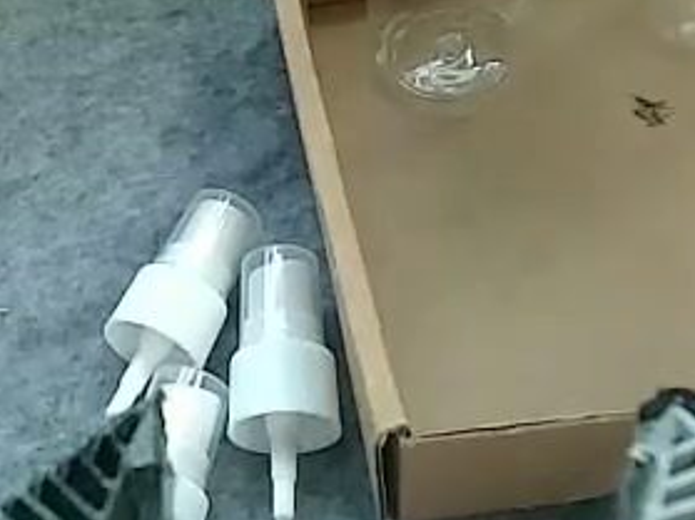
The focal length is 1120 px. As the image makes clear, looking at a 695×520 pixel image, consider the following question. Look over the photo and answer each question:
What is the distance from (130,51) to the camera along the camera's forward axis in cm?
30.5

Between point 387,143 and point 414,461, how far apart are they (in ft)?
0.340

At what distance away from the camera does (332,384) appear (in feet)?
0.749

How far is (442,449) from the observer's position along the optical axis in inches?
7.65

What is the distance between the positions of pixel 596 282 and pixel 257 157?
0.282ft

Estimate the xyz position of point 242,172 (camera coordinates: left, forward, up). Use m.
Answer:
(0.026, 0.278, 0.022)

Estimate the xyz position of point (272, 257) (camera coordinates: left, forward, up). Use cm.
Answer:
(1.6, 24.2, 0.1)

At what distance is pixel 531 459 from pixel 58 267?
0.123 m

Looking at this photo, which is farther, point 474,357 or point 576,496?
point 474,357

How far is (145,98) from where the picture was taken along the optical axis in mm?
294

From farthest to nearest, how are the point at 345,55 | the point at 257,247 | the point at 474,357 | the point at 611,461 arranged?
the point at 345,55, the point at 257,247, the point at 474,357, the point at 611,461

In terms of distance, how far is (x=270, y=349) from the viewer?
0.749 ft

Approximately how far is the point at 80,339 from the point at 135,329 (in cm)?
2.5

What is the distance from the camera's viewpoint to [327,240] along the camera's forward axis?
0.719 feet

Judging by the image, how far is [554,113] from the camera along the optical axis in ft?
0.924

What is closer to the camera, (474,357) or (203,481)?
(203,481)

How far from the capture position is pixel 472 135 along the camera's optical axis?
0.916 ft

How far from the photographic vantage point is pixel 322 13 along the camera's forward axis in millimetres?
304

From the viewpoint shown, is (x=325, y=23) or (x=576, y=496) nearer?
(x=576, y=496)

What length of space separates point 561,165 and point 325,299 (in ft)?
0.221

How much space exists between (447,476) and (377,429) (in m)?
0.022

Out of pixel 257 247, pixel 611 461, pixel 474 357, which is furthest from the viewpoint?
pixel 257 247

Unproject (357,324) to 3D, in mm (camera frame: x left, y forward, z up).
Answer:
(-2, 202, -12)
